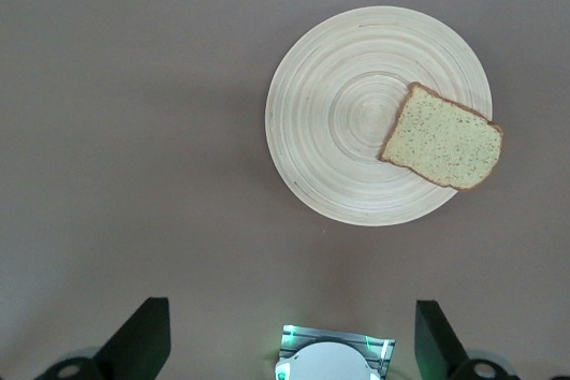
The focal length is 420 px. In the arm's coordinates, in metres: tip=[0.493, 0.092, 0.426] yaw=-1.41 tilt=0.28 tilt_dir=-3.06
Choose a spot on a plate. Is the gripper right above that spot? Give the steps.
Plate: at (340, 84)
Spot straight below the gripper: (319, 84)
Gap right in the image ≈ 0.028 m
Gap up in the image ≈ -0.002 m
Image right, in the arm's axes = (cos(yaw), sin(yaw)) = (cos(-1.41), sin(-1.41)) = (0.160, -0.987)
Image up, in the arm's axes = (-sin(yaw), cos(yaw)) = (0.987, 0.160)
Move = gap right * image right + gap up * image up = 0.028 * (0.160, -0.987) + (-0.002) * (0.987, 0.160) = (0.003, -0.028) m
Target = tip + move = (0.493, 0.092) + (0.003, -0.028) = (0.496, 0.064) m
Distance to move = sqrt(0.003^2 + (-0.028)^2) = 0.028 m
Lined up (within 0.02 m)? 0.028 >= 0.02, so no
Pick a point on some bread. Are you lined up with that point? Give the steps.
Bread: at (440, 140)
Spot straight below the gripper: (319, 84)
Gap right in the image ≈ 0.159 m
Gap up in the image ≈ -0.070 m
Image right, in the arm's axes = (cos(yaw), sin(yaw)) = (cos(-1.41), sin(-1.41)) = (0.160, -0.987)
Image up, in the arm's axes = (-sin(yaw), cos(yaw)) = (0.987, 0.160)
Move = gap right * image right + gap up * image up = 0.159 * (0.160, -0.987) + (-0.070) * (0.987, 0.160) = (-0.044, -0.168) m
Target = tip + move = (0.493, 0.092) + (-0.044, -0.168) = (0.449, -0.076) m
Distance to move = sqrt((-0.044)^2 + (-0.168)^2) = 0.174 m
Lined up (within 0.02 m)? 0.174 >= 0.02, so no
